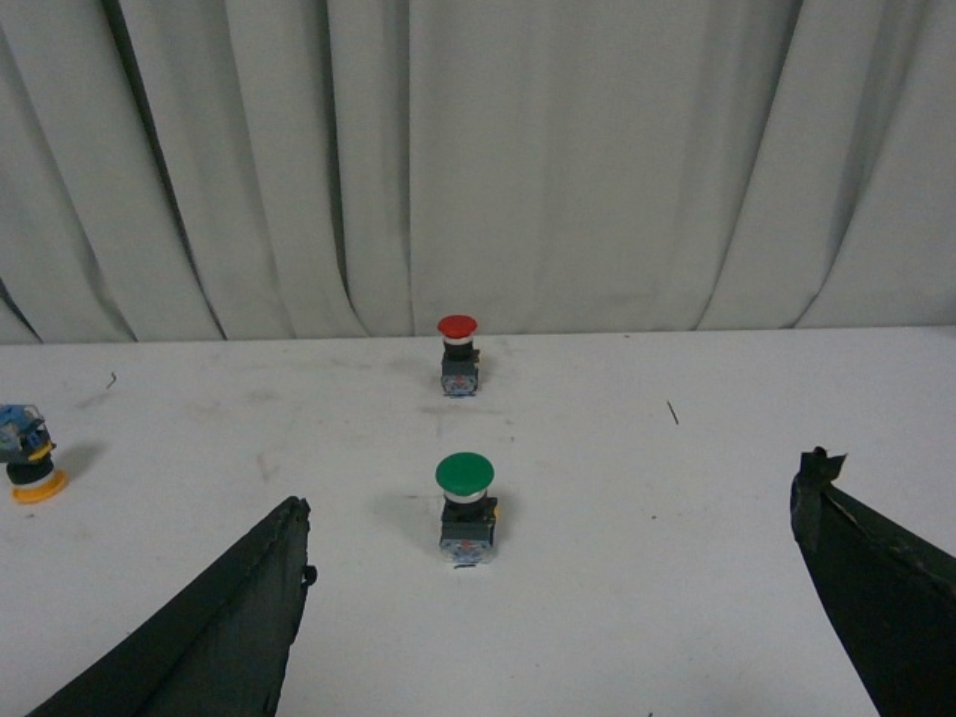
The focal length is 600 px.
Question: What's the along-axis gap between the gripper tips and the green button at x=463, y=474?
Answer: The green button at x=463, y=474: 21.8 cm.

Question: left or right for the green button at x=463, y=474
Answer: Pretty sure it's left.

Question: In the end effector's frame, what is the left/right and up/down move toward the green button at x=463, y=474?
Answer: Move 1.8 cm to the left and 18.0 cm down.

